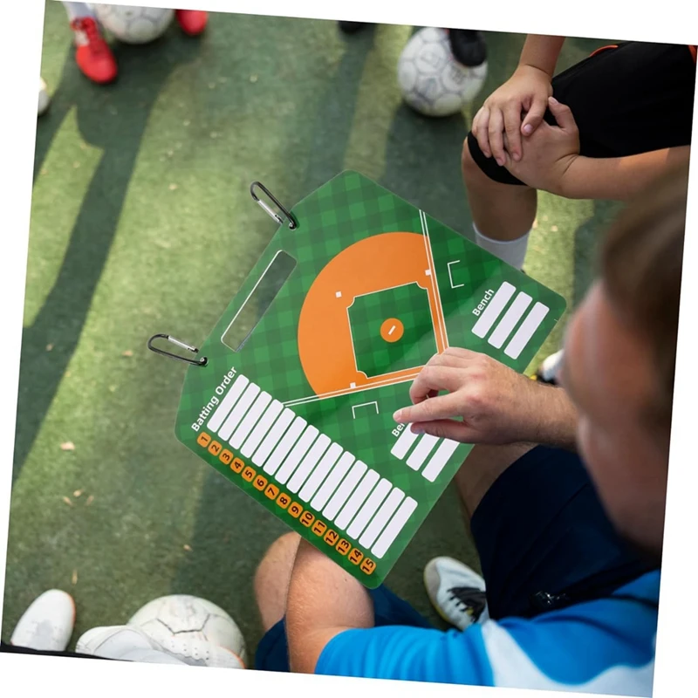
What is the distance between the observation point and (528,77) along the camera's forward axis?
947 millimetres

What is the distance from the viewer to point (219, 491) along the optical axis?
51.8 inches

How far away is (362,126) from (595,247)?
1.88ft

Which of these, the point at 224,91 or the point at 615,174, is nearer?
the point at 615,174

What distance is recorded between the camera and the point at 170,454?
133 cm

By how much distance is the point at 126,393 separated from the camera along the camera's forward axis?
4.45 ft

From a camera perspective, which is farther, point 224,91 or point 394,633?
point 224,91

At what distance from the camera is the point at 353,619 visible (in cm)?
89

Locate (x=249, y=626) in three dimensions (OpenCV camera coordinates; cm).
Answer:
(-20, 54, 127)

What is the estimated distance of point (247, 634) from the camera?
4.16ft

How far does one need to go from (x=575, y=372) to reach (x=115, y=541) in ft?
3.46

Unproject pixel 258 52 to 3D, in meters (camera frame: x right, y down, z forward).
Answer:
(-0.21, -0.67, 1.48)

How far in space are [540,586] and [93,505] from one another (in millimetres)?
906

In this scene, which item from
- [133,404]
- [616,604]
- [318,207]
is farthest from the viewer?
[133,404]

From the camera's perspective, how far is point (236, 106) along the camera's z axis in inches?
57.6

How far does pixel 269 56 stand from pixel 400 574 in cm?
116

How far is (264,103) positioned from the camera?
4.80ft

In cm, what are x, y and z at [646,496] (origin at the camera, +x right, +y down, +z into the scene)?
(29, 14, 63)

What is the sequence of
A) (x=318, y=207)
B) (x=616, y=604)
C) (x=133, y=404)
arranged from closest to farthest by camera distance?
(x=616, y=604), (x=318, y=207), (x=133, y=404)

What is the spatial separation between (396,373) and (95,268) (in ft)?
2.80

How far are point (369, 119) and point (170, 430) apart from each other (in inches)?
31.8

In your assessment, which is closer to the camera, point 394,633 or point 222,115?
point 394,633

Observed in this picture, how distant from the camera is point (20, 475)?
4.39ft
